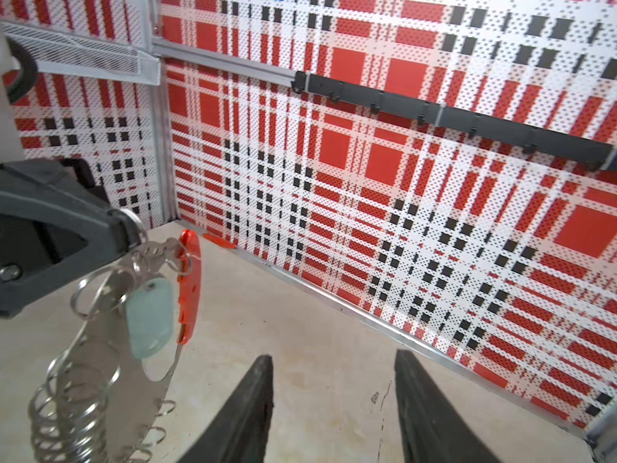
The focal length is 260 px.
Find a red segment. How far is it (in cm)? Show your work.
Location: (589, 230)
Edge pixels: (582, 252), (597, 211)
Apparent size = √((597 - 582)² + (252 - 211)²) = 44 px
Real size ≈ 6.9 cm
Depth = focal length · real size / apparent size = 260 · 6.9 / 44 = 40.8 cm
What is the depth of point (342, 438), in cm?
40.8
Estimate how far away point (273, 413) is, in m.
0.419
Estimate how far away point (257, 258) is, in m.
0.780
